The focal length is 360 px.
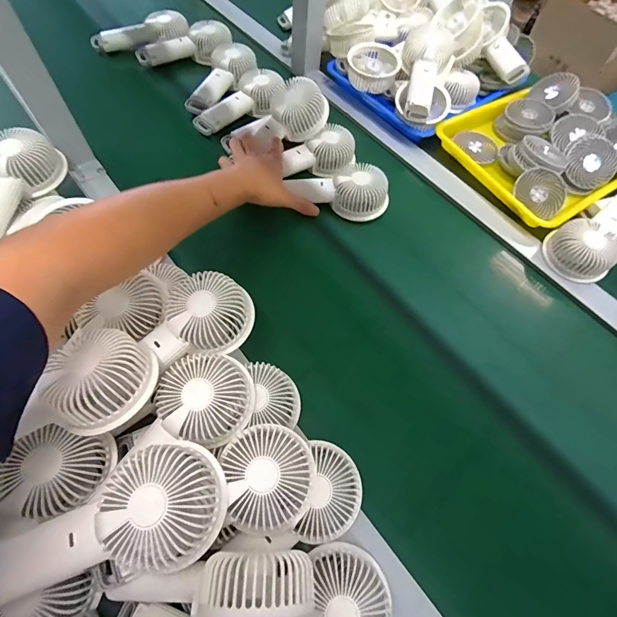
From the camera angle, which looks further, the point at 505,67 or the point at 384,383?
the point at 505,67

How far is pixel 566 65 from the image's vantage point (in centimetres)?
168.1

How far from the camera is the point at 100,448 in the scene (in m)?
0.322

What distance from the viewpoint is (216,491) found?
277 mm

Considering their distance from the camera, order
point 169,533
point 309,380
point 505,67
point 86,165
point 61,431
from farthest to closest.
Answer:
point 505,67 > point 86,165 > point 309,380 > point 61,431 > point 169,533

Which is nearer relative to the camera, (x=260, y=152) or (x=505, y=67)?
(x=260, y=152)

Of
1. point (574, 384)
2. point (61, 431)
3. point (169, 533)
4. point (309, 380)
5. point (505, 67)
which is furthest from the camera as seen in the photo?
point (505, 67)

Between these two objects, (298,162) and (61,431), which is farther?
(298,162)

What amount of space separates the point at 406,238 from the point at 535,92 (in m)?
0.397

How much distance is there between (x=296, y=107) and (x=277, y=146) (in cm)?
8.0

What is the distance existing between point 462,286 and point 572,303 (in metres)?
0.145

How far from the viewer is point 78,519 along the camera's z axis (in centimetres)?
25.5

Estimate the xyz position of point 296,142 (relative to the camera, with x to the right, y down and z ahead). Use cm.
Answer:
(-1.9, -26.0, 56.3)

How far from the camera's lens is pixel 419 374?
0.444 m

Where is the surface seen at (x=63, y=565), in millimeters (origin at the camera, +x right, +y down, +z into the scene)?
(-166, 175, 245)

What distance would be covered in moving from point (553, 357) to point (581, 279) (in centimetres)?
12.2

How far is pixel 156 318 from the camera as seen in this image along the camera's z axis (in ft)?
1.255

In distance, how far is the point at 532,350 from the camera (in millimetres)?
500

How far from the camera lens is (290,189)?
51.5 cm

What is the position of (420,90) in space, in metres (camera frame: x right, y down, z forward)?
(0.181, -0.353, 0.583)

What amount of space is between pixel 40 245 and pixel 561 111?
0.773m

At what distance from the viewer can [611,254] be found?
47.9 cm

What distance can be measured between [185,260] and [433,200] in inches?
15.17
